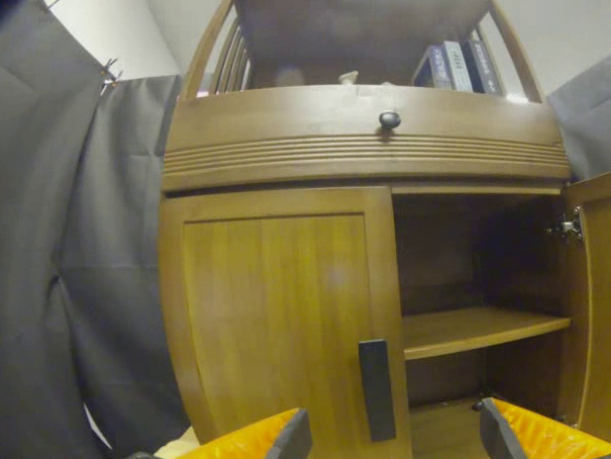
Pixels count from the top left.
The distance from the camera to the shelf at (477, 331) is 395 millimeters.
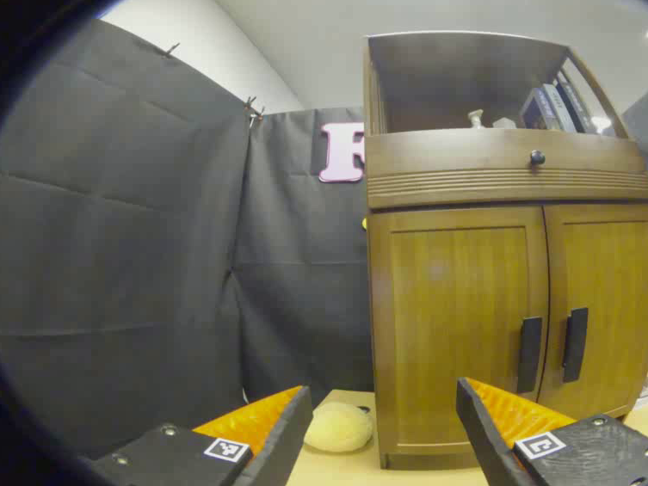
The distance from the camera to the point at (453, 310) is 349 millimeters.
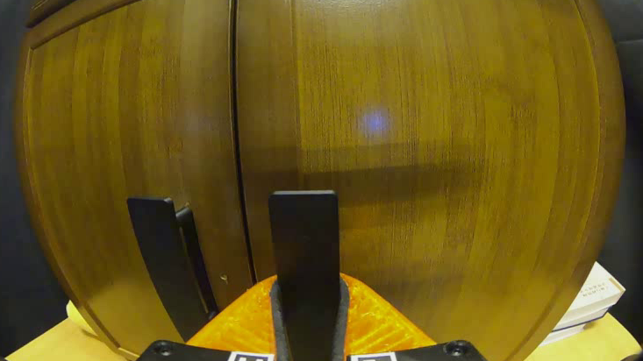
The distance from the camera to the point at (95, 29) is 124 millimeters.
